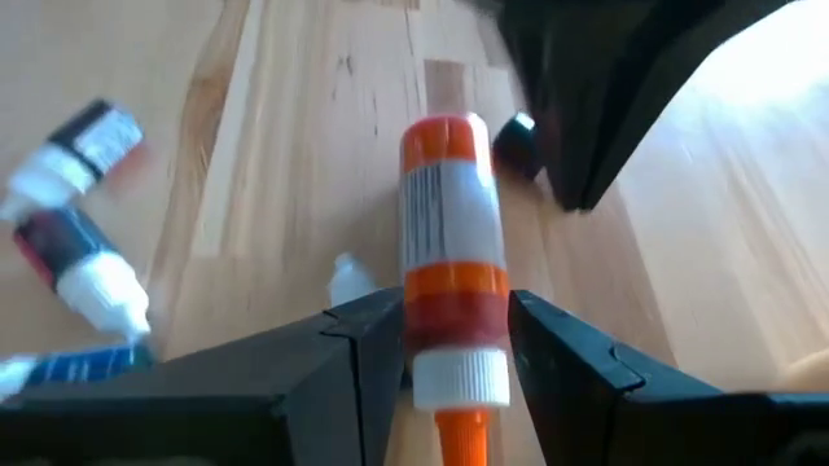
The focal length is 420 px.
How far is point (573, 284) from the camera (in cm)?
16.2
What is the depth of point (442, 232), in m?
0.120
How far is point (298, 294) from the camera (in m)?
0.142
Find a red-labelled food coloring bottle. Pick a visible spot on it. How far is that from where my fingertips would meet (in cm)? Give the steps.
Where the fingertips would meet: at (462, 305), depth ~ 10.9 cm
Red-labelled food coloring bottle: at (73, 256), depth ~ 12.0 cm
Forward = object depth - fingertip depth = 12.0 - 10.9 = 1.1 cm
Right of the fingertips ~ -11.1 cm
Down from the fingertips ~ -1.2 cm
Straight-line distance = sqrt(forward**2 + right**2 + down**2) = sqrt(1.1**2 + (-11.1)**2 + (-1.2)**2) = 11.2 cm
